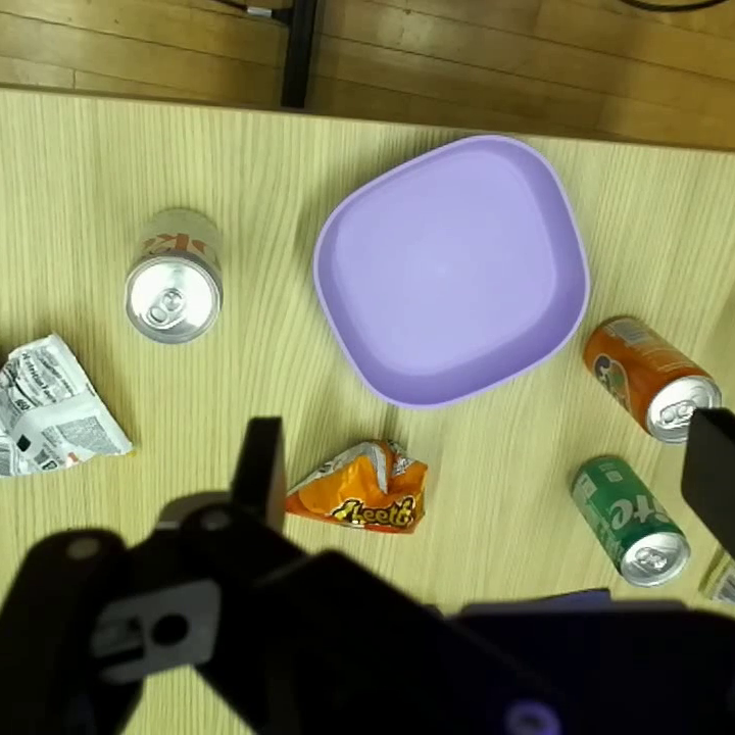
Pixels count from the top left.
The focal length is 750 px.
Suppose the robot wants the green Sprite can at pixel (628, 520) to leave its view as fast as possible. Should it rotate the camera right or left?
left
Suppose two copies of the orange soda can at pixel (640, 369) slid sideways at the same speed in opposite directions. Which way, left or right, is the one that exits the photo last going?
left
Would you be wrong to say the orange soda can at pixel (640, 369) is in neither the centre nor the right of the picture?
yes
To move the green Sprite can at pixel (628, 520) farther from the middle of the picture, which way would it have to go, left or right?
right
Ranked by vertical place in the image, with rank 1 nearest the top edge, which of the orange soda can at pixel (640, 369) or the green Sprite can at pixel (628, 520) has the lower-numbered rank?
the orange soda can
